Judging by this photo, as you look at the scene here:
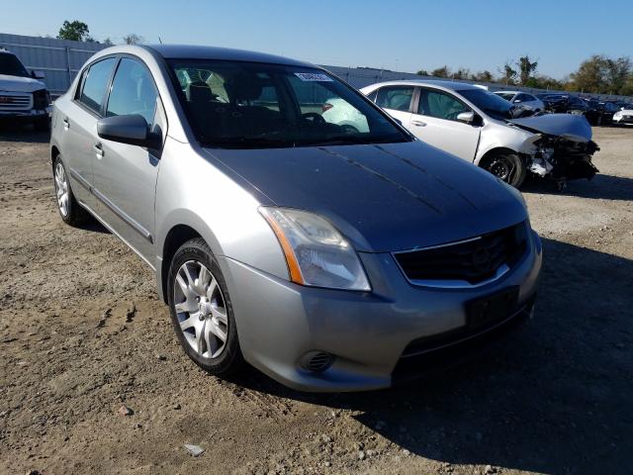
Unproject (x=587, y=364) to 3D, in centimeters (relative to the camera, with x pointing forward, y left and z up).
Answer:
(308, -157, -74)

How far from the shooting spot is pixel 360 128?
3656mm

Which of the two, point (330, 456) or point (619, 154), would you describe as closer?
point (330, 456)

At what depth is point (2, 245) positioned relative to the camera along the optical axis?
459 cm

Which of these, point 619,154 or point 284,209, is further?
point 619,154

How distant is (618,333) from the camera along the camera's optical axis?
11.4 ft

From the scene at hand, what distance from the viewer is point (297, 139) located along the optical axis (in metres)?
3.21

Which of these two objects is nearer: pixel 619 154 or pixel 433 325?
pixel 433 325

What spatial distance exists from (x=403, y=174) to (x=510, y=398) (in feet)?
4.23

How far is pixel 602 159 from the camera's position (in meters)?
12.6

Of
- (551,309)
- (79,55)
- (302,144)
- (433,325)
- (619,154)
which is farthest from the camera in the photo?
(79,55)

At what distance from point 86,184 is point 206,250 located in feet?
6.90

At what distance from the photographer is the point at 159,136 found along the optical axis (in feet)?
9.81

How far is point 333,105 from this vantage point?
3879 mm

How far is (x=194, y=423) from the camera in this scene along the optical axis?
2.45m

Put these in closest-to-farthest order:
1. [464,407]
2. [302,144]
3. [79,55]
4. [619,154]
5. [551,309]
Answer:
[464,407]
[302,144]
[551,309]
[619,154]
[79,55]

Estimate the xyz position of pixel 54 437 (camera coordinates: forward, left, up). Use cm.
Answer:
(230, 114, -87)

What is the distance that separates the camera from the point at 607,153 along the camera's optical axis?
13.8 metres

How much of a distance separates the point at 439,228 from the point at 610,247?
388 centimetres

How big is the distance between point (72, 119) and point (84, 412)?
278 cm

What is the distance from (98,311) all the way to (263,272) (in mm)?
1758

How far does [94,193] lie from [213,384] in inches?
79.9

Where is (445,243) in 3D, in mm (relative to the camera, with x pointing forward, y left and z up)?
(2338, -570, -28)
